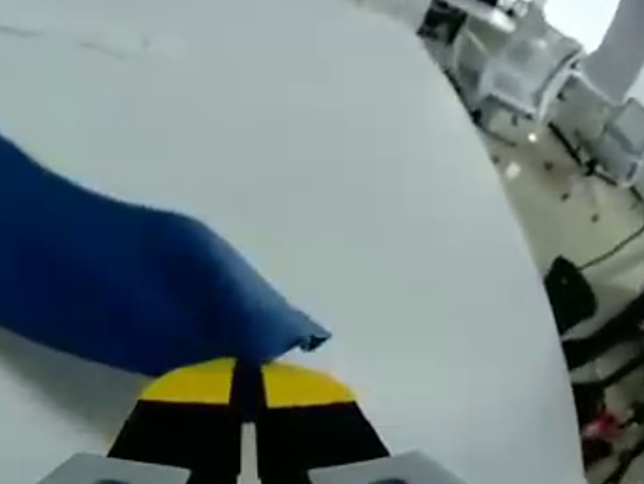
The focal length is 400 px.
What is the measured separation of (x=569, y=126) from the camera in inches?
103.55

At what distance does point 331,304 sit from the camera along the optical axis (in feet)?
0.886

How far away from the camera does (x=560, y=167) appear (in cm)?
277.3

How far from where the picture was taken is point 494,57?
169.4 cm

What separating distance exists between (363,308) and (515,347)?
149mm

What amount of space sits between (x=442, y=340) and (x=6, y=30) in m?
0.596

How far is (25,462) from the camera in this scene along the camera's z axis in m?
0.132

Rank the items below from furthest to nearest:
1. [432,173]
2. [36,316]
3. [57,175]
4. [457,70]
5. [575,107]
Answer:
[575,107], [457,70], [432,173], [57,175], [36,316]

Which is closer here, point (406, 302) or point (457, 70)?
point (406, 302)

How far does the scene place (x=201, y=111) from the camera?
35.8cm

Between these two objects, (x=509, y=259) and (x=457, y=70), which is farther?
(x=457, y=70)

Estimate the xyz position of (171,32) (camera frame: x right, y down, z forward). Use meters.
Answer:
(-0.195, -0.280, 0.453)

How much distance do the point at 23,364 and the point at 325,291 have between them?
197mm

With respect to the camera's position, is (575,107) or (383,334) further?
(575,107)

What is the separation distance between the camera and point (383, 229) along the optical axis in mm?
340

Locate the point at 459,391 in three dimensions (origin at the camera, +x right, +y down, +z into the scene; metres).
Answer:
(0.100, 0.107, 0.261)

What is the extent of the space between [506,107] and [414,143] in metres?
1.730

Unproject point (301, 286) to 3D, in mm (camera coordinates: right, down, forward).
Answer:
(-14, 30, 271)

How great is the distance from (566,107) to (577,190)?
0.628 m

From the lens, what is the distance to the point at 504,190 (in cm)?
47.7

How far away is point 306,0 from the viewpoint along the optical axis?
2.482 ft

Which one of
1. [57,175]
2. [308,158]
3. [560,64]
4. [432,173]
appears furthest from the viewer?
[560,64]

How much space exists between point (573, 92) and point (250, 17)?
290.5 centimetres
